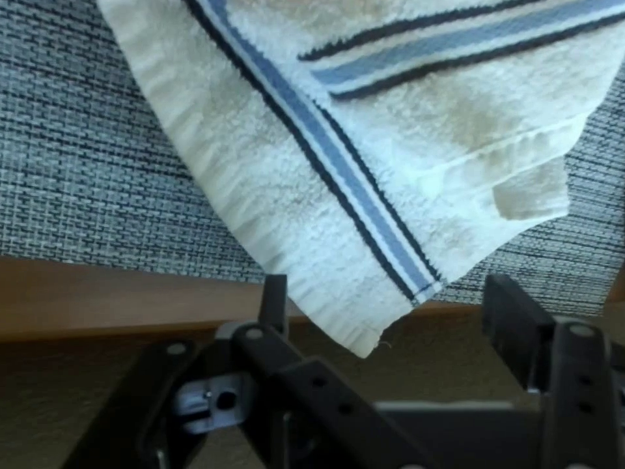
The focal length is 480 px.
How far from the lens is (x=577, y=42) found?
0.161 meters

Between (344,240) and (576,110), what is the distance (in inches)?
3.62

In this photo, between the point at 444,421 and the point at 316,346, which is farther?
the point at 316,346

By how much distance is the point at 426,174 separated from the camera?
5.87 inches

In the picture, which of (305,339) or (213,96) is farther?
(305,339)

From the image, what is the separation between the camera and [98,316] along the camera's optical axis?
0.165m

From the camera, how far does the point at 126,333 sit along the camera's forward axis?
0.171m

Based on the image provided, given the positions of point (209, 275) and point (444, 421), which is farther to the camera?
point (209, 275)

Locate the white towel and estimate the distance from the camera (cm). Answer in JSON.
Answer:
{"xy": [402, 143], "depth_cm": 14.4}

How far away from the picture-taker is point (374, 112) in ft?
0.461

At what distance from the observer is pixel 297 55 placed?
0.442 ft

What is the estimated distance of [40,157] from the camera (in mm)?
142

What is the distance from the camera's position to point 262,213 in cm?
15.4

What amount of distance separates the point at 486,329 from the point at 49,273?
14.8 centimetres

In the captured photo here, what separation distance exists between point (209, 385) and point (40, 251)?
80mm

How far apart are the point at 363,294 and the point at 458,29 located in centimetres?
9.7

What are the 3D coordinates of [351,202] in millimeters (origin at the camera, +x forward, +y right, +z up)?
(167, 13, 11)

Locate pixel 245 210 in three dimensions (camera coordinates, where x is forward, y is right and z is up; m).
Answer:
(0.151, -0.021, 0.008)
